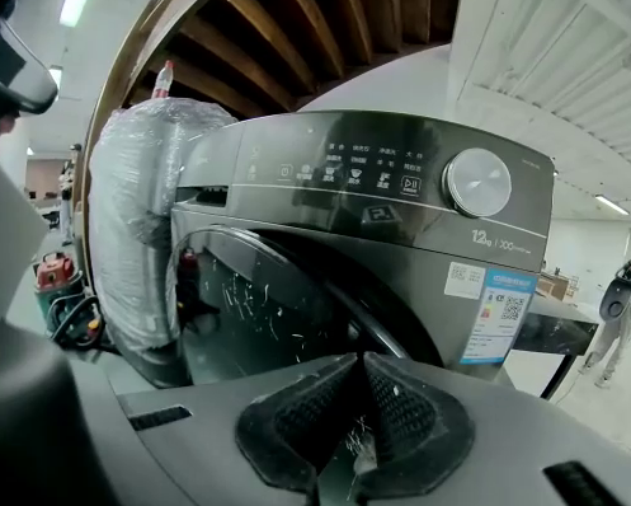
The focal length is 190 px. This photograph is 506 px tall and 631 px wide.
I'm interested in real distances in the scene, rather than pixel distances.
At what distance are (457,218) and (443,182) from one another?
0.114 feet

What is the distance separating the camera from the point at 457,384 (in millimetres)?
56

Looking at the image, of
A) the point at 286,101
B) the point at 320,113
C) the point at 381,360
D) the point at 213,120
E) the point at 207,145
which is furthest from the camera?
the point at 286,101

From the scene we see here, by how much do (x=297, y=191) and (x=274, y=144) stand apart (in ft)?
0.222

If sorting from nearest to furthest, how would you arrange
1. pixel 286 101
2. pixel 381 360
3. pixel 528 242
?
1. pixel 381 360
2. pixel 528 242
3. pixel 286 101

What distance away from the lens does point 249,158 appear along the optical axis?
0.227 meters

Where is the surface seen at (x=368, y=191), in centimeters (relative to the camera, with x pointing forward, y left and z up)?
(16.9, -4.8, 5.8)

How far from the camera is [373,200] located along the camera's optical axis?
16.8cm

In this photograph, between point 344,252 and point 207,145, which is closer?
point 344,252

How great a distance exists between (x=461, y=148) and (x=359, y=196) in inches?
4.29

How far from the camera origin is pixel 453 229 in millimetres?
142

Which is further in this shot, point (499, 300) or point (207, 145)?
point (207, 145)

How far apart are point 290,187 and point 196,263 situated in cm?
13.7

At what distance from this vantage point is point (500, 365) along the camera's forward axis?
0.432 ft

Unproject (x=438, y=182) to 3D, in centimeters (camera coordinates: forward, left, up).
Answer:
(14.4, -10.7, 6.6)

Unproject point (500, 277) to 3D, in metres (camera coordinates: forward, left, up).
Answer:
(0.127, -0.171, -0.022)

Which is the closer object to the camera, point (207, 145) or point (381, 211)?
point (381, 211)

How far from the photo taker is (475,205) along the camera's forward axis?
0.399 ft

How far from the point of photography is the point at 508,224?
12.2 cm

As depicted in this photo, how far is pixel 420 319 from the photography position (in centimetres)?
15.8

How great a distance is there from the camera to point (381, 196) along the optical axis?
0.165m

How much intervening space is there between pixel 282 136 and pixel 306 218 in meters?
0.100

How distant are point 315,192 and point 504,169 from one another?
0.178 meters
